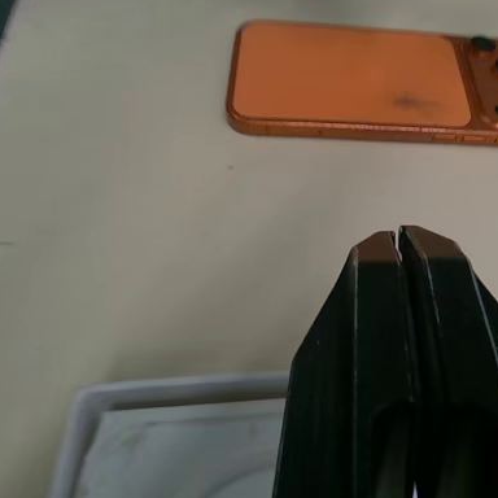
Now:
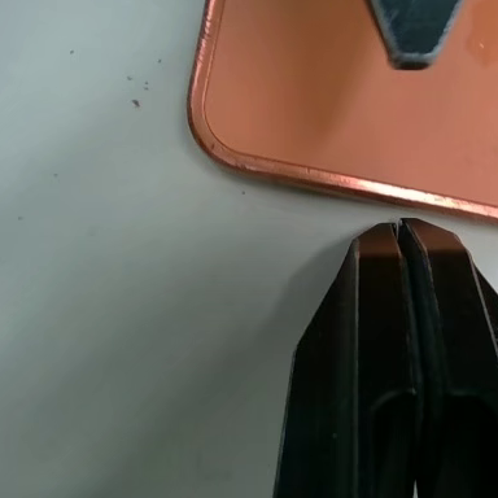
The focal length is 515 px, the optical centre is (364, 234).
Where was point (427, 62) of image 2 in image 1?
moved
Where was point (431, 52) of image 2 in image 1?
moved
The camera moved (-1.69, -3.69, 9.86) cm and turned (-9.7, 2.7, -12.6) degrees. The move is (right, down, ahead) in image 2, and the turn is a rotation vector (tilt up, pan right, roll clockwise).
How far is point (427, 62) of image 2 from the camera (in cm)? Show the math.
Same point in image 1: it moved, so can't triangulate
Depth by eye ~ 7.7 cm
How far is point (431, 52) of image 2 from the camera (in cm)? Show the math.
Same point in image 1: it moved, so can't triangulate
Depth by eye ~ 7.6 cm
